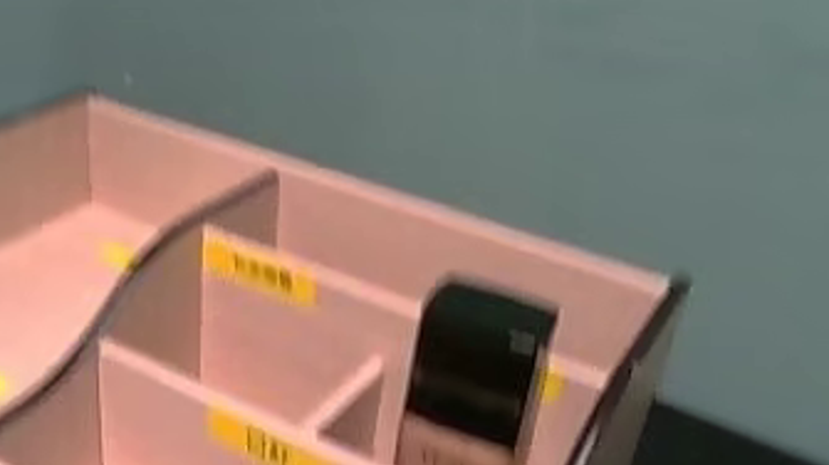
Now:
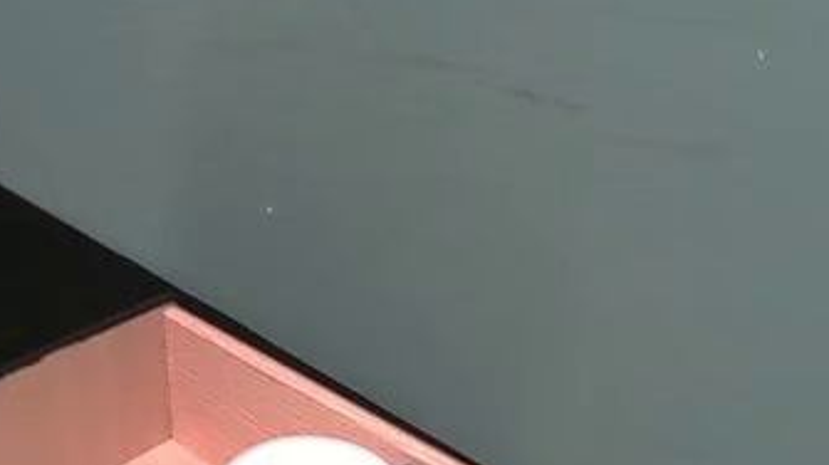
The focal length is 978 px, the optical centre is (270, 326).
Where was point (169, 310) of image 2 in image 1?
[90, 102]
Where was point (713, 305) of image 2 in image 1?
[460, 111]
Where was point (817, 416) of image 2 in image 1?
[527, 181]
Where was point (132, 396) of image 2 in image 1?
[66, 166]
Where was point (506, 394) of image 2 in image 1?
hidden
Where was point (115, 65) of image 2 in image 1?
out of view
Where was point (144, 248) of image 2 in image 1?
hidden
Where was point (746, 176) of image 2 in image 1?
[475, 16]
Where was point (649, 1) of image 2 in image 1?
out of view
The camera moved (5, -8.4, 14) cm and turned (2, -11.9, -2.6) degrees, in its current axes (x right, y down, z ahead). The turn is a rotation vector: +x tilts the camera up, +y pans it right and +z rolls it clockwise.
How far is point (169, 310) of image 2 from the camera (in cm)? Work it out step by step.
In image 1: (90, 102)
Lens distortion: small
With the camera's turn undone = (90, 102) rotated by (-2, 11.9, 2.6) degrees = (305, 138)
Parallax in y = 138 − 310 = -172 px
Pixels from centre = 138 − 326 = -188 px
Depth = (focal length × move down − pixels from centre × move ahead) / parallax = (978 × (-8.4) − (-188) × 14) / (-172) = (-8215.2 − (-2632)) / (-172) = -5583.2 / (-172) = 32.5 cm
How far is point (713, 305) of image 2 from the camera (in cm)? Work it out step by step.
In image 1: (460, 111)
Lens distortion: small
With the camera's turn undone = (460, 111) rotated by (-2, 11.9, 2.6) degrees = (690, 148)
Parallax in y = 148 − 305 = -157 px
Pixels from centre = 148 − 326 = -178 px
Depth = (focal length × move down − pixels from centre × move ahead) / parallax = (978 × (-8.4) − (-178) × 14) / (-157) = (-8215.2 − (-2492)) / (-157) = -5723.2 / (-157) = 36.5 cm
